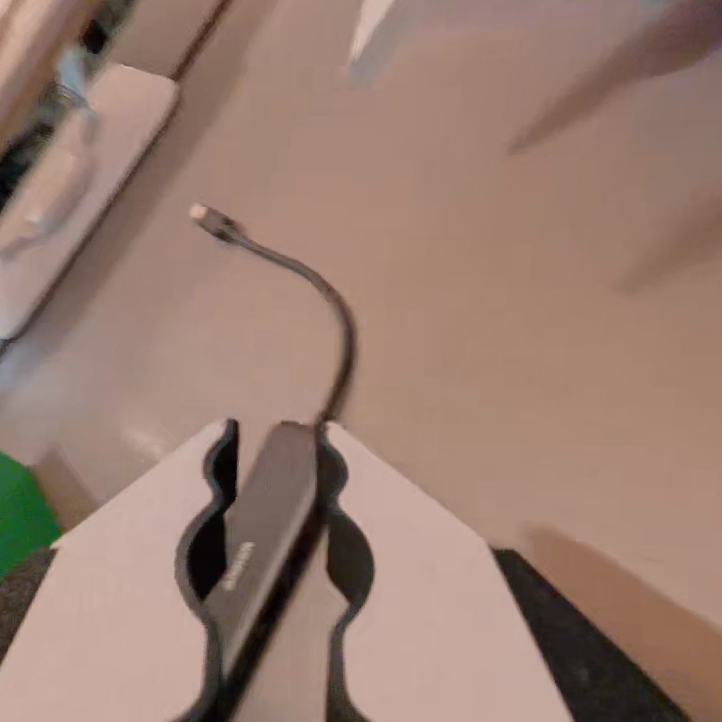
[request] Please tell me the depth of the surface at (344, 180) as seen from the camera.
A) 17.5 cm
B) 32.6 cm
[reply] B)
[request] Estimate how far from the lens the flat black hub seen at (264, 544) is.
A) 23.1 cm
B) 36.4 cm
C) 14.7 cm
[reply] A)
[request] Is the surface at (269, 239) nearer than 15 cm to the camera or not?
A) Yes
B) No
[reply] B)
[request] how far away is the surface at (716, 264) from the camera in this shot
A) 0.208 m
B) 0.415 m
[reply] A)
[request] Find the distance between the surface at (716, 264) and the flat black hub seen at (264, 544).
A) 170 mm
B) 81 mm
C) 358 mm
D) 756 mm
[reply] A)
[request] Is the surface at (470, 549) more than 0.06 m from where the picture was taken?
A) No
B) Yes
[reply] B)
